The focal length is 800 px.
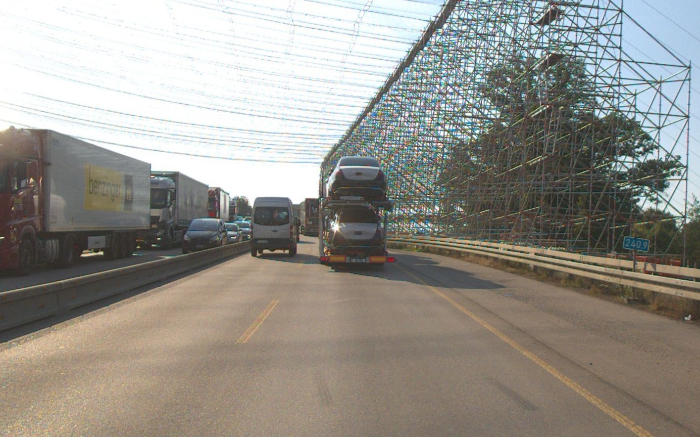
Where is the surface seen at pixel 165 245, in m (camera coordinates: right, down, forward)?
(-9.72, 1.38, 42.56)

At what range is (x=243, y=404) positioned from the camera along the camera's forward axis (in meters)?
7.04

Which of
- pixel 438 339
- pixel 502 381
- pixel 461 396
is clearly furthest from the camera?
pixel 438 339

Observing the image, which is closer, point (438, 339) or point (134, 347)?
point (134, 347)

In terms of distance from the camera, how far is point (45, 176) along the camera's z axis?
23.6 metres

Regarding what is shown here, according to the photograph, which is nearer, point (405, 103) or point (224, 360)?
point (224, 360)

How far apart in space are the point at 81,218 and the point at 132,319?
48.3 feet

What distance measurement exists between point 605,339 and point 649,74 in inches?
1074

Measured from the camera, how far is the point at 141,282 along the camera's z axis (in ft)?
62.5

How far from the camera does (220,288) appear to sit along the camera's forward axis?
1917 cm

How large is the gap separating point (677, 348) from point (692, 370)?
174 cm

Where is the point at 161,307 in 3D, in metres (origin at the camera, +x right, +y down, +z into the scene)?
(-3.51, 1.58, 15.01)

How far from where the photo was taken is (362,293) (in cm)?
1859

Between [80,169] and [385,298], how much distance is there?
13.6 metres

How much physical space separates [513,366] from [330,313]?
590 centimetres

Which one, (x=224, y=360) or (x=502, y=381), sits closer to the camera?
(x=502, y=381)

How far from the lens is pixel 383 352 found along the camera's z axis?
392 inches

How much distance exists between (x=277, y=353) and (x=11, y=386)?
3.10 meters

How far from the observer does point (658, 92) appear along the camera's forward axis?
32585 mm

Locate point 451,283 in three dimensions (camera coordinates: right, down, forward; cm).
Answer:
(287, 174, 2249)

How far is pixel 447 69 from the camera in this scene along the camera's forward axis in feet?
183

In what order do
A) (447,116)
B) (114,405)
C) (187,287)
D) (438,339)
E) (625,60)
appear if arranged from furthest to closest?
(447,116) → (625,60) → (187,287) → (438,339) → (114,405)

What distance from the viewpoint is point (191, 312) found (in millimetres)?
14187
